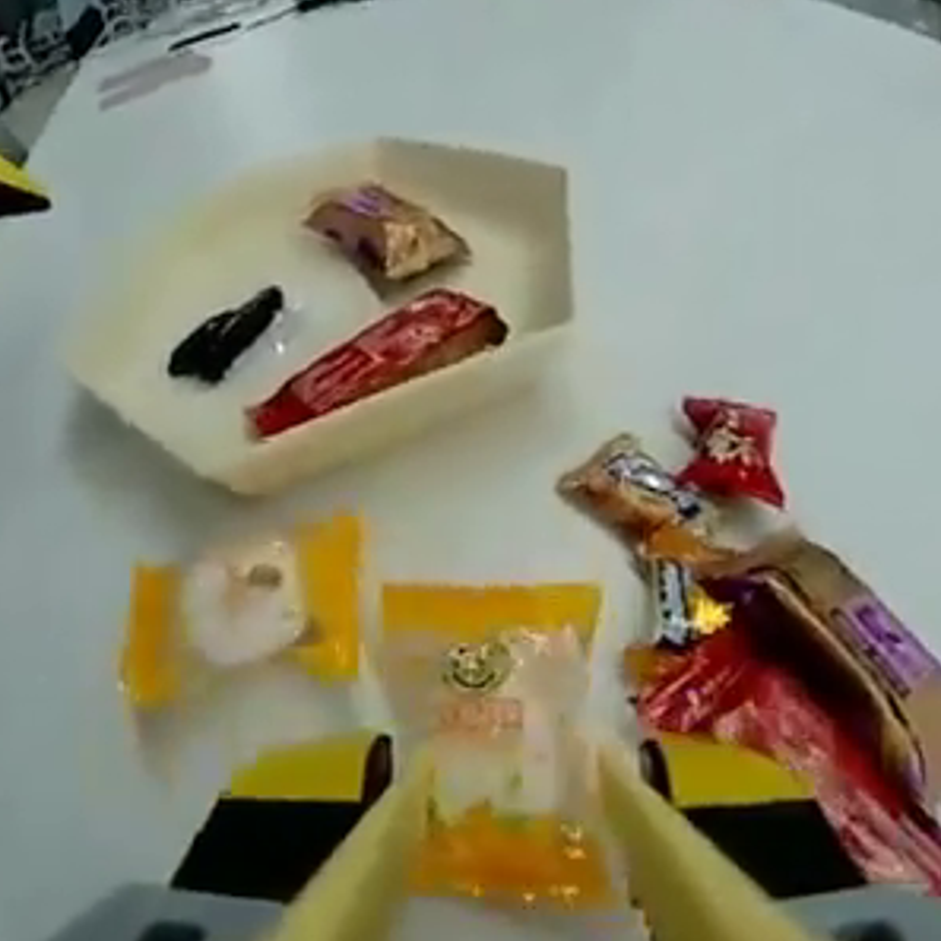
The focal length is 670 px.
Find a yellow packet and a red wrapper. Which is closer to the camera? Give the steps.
Yellow packet: at (251, 600), depth: about 15.5 cm
Red wrapper: at (441, 327), depth: about 22.2 cm
Compare the depths: 15.5 < 22.2
Answer: yellow packet
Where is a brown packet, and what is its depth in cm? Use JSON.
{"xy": [822, 600], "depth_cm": 14.4}
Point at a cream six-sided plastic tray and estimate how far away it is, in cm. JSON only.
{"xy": [242, 236], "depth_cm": 29.6}
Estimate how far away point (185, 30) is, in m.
0.939
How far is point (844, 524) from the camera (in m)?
0.183
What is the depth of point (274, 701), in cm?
15.5
